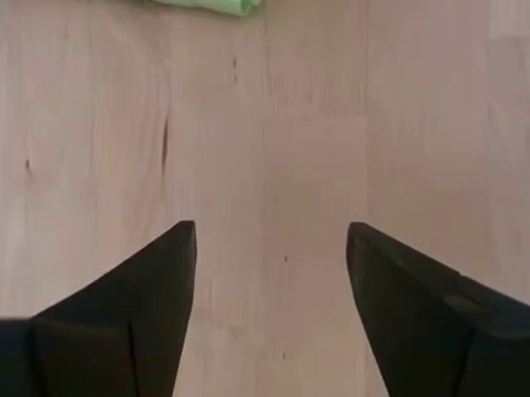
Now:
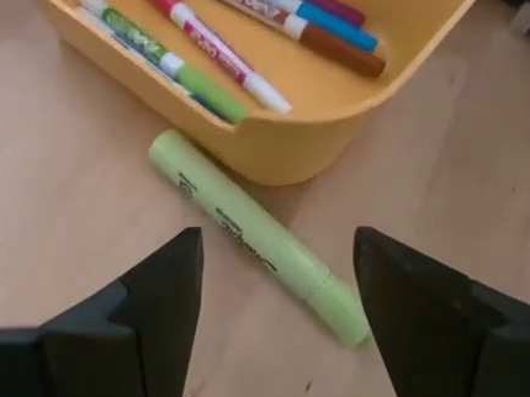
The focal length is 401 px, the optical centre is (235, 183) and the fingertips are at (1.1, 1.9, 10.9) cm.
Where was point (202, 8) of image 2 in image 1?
out of view
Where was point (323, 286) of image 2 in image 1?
out of view
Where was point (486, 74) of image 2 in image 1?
out of view
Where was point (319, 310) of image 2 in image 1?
[207, 4]
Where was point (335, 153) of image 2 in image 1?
out of view
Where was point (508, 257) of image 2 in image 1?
out of view
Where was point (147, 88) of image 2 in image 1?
out of view
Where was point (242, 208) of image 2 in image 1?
out of view
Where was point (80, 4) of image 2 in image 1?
out of view
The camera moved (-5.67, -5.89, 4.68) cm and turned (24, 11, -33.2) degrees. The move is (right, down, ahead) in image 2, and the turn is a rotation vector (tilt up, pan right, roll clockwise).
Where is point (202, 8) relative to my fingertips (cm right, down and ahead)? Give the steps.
In image 1: out of view, so can't triangulate
Depth by eye ≈ 23.3 cm
Right of the camera = (x - centre x) × depth / focal length = (202 - 235) × 23.3 / 401 = -1.9 cm
Down from the camera = (y - centre y) × depth / focal length = (8 - 183) × 23.3 / 401 = -10.2 cm
Offset = (right, down, depth) - fingertips = (-1.9, -10.2, 23.3) - (1.1, 1.9, 10.9) = (-3.0, -12.1, 12.4) cm
Between the fingers? no
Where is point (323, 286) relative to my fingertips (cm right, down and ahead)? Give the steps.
In image 1: out of view, so can't triangulate
Depth by eye ≈ 15.8 cm
Right of the camera = (x - centre x) × depth / focal length = (323 - 235) × 15.8 / 401 = 3.5 cm
Down from the camera = (y - centre y) × depth / focal length = (286 - 183) × 15.8 / 401 = 4.1 cm
Offset = (right, down, depth) - fingertips = (3.5, 4.1, 15.8) - (1.1, 1.9, 10.9) = (2.4, 2.2, 4.9) cm
Between the fingers? no
